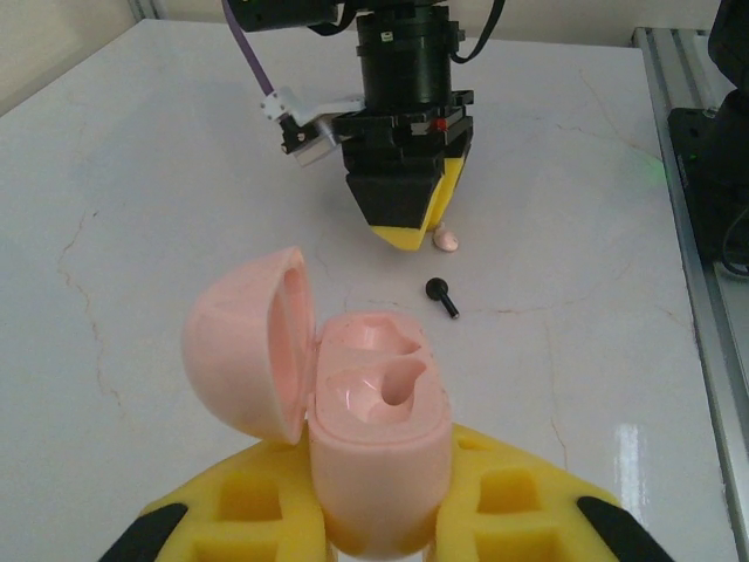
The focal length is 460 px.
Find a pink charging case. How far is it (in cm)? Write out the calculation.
Position in the image: (365, 383)
Endpoints: (228, 275), (440, 503)
Apparent span = √((440 - 228)² + (503 - 275)²) = 311 px
Actual span ≈ 4.7 cm
Depth = focal length × actual span / apparent span = 460 × 4.7 / 311 = 7.0 cm
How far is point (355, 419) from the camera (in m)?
0.063
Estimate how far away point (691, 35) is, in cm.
56.2
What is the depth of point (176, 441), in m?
0.265
